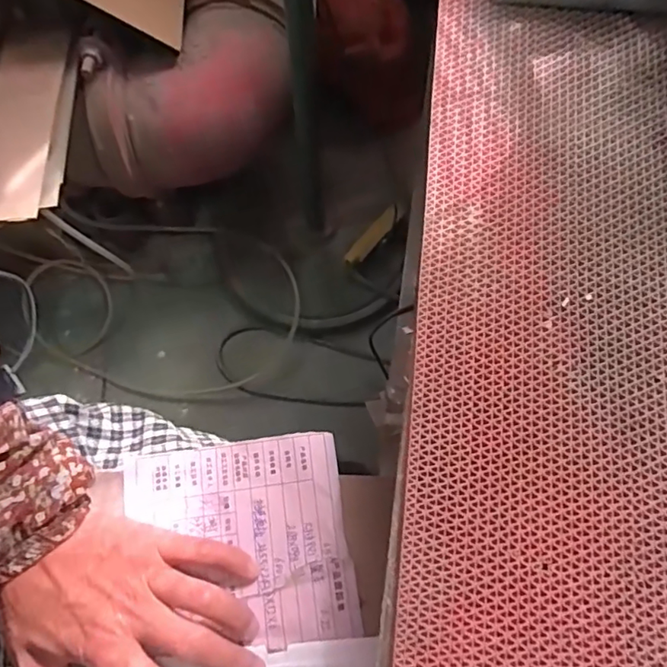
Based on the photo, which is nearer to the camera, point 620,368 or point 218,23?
point 620,368

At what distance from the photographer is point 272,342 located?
104.6 centimetres

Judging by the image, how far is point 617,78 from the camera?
1.192ft

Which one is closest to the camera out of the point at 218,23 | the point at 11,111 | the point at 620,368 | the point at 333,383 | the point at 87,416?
the point at 620,368

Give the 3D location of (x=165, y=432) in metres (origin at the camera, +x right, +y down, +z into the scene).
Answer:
(-0.127, 0.075, 0.405)

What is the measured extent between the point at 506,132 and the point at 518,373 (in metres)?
0.166

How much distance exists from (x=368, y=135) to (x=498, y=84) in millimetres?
730

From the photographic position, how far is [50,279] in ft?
3.509

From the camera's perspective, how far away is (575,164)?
0.347 m

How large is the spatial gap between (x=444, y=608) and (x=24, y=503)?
0.233m

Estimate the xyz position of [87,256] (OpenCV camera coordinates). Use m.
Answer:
(-0.474, -0.146, 1.058)

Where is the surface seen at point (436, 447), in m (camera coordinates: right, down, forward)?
(0.059, 0.065, 0.294)

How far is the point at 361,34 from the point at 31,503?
1.002 m

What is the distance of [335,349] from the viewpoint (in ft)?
3.448

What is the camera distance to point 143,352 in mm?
1068

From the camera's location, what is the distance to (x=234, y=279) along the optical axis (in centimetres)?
106.7

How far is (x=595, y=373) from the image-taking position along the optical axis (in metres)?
0.303

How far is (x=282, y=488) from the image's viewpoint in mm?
360

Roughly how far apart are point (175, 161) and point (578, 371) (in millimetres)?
724

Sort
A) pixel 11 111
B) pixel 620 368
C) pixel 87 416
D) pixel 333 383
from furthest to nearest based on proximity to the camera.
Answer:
pixel 333 383 > pixel 11 111 > pixel 87 416 > pixel 620 368

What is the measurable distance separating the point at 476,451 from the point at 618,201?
0.622 feet
